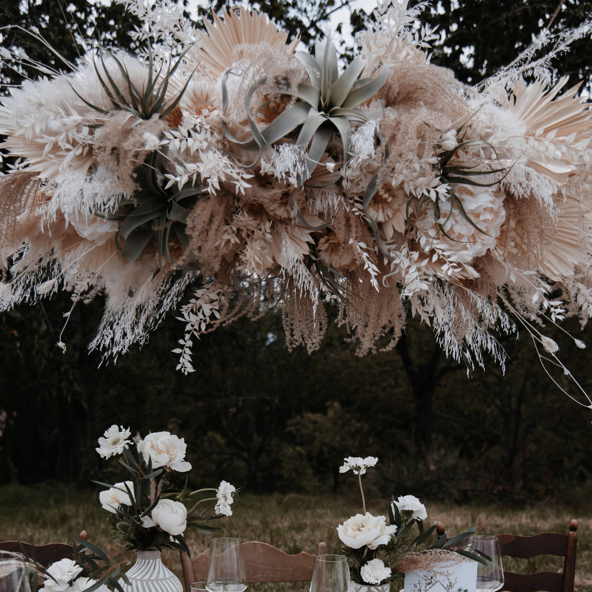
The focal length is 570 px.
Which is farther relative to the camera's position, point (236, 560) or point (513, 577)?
point (513, 577)

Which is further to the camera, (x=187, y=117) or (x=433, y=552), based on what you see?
(x=433, y=552)

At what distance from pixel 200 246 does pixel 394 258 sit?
10.7 inches

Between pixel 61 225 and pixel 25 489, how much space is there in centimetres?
681

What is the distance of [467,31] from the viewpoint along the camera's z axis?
361cm

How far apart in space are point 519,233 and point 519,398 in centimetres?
657

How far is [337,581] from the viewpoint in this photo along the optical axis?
0.98 meters

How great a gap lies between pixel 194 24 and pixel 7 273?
56 cm

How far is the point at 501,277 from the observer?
0.90m

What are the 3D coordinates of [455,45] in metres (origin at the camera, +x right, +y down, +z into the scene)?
(1.03, -1.62, 3.72)

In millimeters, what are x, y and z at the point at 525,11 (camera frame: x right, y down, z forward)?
(1368, -1695, 3414)

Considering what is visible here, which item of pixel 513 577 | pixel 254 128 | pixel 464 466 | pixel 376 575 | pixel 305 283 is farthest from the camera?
pixel 464 466

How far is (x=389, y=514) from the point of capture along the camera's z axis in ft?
4.09

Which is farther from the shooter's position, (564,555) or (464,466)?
(464,466)

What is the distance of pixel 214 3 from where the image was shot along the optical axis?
4.31 m

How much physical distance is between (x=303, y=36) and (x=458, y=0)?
1.01 metres

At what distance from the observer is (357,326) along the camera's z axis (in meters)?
0.94

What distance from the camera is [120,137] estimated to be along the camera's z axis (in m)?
0.72

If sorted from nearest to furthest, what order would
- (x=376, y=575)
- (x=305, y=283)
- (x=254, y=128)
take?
(x=254, y=128), (x=305, y=283), (x=376, y=575)

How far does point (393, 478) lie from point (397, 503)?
5.37m

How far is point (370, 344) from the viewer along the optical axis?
88 centimetres

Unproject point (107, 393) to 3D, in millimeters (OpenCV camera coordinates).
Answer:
(-2283, 1185, 6945)

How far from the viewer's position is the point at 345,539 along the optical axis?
111 centimetres
